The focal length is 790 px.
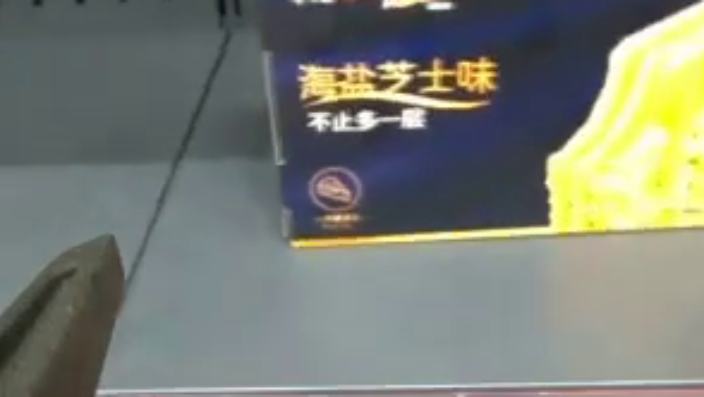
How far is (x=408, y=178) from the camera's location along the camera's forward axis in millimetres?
256

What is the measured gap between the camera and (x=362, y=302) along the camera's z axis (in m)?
0.243

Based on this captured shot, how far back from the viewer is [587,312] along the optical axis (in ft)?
0.771

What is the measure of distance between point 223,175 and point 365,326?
0.354ft

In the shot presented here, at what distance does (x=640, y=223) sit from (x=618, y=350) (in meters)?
0.065

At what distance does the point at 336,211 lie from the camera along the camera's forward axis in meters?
0.262

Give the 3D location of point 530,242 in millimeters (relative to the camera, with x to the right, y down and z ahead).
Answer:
(61, 15, 268)

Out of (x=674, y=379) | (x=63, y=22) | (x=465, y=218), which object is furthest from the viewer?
(x=63, y=22)

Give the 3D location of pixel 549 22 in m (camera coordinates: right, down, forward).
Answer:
(0.057, -0.050, 0.231)

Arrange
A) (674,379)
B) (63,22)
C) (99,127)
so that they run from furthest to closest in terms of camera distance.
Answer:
1. (63,22)
2. (99,127)
3. (674,379)

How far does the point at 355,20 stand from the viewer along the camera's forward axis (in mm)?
226

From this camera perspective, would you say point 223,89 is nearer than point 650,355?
No

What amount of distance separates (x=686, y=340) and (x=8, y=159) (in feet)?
0.886

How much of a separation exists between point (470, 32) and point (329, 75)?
0.140 ft

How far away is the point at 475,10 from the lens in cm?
22.8

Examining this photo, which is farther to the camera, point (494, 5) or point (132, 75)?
point (132, 75)

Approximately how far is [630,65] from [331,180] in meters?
0.098

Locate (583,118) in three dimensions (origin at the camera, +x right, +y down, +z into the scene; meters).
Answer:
(0.073, -0.025, 0.248)

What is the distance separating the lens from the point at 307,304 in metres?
0.242

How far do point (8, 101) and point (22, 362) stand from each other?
0.319 meters

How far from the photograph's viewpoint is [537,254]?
261 mm

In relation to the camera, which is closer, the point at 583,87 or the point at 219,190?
the point at 583,87

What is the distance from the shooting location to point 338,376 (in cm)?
21.4
